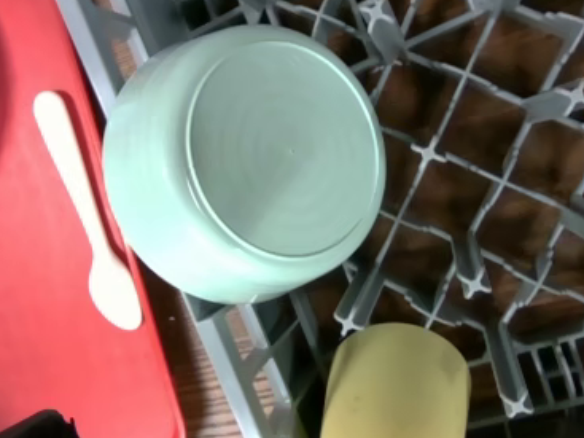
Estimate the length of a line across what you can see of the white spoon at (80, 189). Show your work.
True size ≈ 15.5 cm
Endpoints: (50, 91), (124, 328)
Size in pixels = √((124 − 50)² + (328 − 91)²) = 248 px
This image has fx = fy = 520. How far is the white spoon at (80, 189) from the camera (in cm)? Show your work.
Distance from the camera = focal length × true size ÷ size in pixels = 520 × 15.5 ÷ 248 = 32.5 cm
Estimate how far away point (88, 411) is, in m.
0.37
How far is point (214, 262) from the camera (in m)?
0.19
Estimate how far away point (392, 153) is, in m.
0.28
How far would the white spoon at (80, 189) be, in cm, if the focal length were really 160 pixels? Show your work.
Distance from the camera = focal length × true size ÷ size in pixels = 160 × 15.5 ÷ 248 = 10.0 cm
